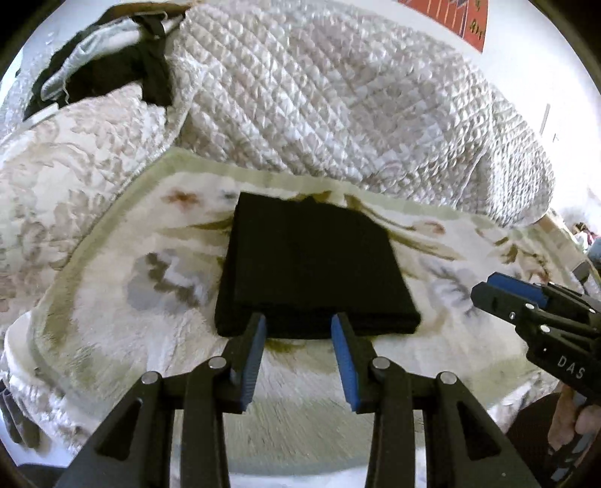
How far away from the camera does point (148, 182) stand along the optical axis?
0.307m

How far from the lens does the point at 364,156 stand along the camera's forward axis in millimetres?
489

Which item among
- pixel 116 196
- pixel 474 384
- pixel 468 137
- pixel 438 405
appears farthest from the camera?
pixel 468 137

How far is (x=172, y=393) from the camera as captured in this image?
0.063 metres

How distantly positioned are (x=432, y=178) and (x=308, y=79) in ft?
1.360

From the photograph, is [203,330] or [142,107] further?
[142,107]

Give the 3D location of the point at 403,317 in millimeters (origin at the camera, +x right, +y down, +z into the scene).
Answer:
(110, 62, 215)

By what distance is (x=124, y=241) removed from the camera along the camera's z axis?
22.1 centimetres

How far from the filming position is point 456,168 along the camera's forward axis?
49.9 cm

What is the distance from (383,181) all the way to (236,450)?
0.580 metres

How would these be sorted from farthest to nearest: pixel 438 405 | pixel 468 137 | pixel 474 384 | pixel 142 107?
pixel 468 137 → pixel 142 107 → pixel 474 384 → pixel 438 405

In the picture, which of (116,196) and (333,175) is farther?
(333,175)

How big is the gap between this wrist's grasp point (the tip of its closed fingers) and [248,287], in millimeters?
83

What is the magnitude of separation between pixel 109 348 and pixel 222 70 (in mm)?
533

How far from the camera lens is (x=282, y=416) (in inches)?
5.76

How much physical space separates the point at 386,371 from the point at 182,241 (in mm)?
257

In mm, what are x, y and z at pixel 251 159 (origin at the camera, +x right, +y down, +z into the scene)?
(-100, -218, 472)

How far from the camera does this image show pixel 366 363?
7.9 cm

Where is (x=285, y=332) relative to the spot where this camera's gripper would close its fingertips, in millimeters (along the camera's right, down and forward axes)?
(-10, 32, 68)

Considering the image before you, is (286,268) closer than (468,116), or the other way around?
(286,268)

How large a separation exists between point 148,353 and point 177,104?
47.8cm

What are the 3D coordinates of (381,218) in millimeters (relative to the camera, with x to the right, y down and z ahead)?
(163, -75, 418)

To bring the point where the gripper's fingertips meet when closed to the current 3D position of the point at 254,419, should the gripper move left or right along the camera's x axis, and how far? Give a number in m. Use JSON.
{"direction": "left", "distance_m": 0.032}

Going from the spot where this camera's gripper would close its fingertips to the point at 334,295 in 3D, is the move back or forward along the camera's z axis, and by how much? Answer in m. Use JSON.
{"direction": "forward", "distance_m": 0.081}

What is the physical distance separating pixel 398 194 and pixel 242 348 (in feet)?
1.909

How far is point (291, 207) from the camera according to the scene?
296 mm

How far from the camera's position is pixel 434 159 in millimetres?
471
